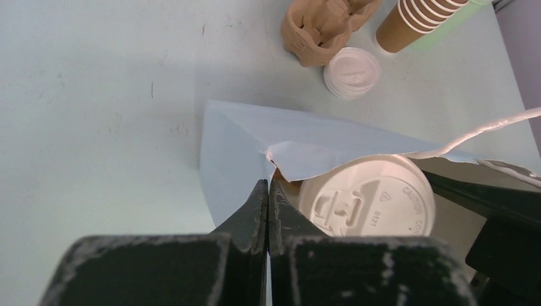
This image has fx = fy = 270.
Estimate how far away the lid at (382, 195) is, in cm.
16.9
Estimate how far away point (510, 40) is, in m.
0.773
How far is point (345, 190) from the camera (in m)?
0.166
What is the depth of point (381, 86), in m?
0.550
